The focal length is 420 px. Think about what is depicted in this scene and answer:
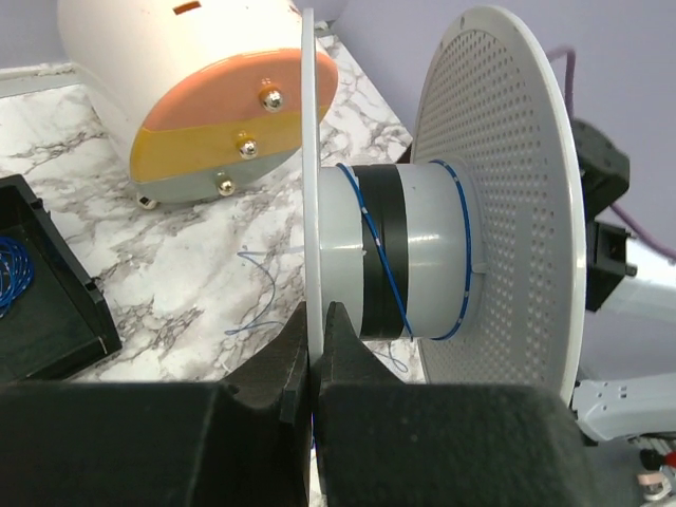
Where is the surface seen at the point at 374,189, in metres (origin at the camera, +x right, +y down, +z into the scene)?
(0.013, -0.028, 0.168)

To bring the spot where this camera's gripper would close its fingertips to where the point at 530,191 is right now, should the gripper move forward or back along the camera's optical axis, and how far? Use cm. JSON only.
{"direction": "back", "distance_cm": 2.2}

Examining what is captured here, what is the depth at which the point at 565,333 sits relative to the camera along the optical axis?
112mm

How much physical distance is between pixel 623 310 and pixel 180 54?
1.467ft

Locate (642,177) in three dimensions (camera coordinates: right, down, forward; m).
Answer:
(0.479, -0.128, 0.650)

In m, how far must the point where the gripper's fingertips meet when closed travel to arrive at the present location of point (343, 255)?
0.023

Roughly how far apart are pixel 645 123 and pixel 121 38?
702 millimetres

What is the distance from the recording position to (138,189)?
42.6 cm

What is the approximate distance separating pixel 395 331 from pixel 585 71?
2.199 ft

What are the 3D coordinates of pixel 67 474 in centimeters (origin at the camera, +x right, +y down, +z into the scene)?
(-1.9, 1.5, 2.9)

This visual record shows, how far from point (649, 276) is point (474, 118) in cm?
29.6

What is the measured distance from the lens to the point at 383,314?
168 mm

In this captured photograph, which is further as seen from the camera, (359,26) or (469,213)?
(359,26)

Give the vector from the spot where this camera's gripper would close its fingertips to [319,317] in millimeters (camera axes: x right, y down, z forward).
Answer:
(1, -4, -48)

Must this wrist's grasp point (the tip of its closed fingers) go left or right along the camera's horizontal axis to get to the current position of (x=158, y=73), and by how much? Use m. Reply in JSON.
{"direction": "left", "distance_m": 0.139}

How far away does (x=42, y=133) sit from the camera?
1.548ft

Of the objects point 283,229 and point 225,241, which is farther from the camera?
point 283,229

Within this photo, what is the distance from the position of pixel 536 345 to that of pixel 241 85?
323 millimetres

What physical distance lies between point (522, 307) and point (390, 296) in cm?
5.0

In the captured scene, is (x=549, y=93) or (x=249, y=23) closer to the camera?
(x=549, y=93)

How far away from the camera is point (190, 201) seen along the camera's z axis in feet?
1.759

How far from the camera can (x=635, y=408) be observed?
0.490 m

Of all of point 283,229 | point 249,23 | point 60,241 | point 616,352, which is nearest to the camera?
point 249,23

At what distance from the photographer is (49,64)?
511 mm

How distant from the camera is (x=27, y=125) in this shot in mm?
467

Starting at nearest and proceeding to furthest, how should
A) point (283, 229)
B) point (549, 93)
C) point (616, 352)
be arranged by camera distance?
1. point (549, 93)
2. point (283, 229)
3. point (616, 352)

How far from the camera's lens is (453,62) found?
179 mm
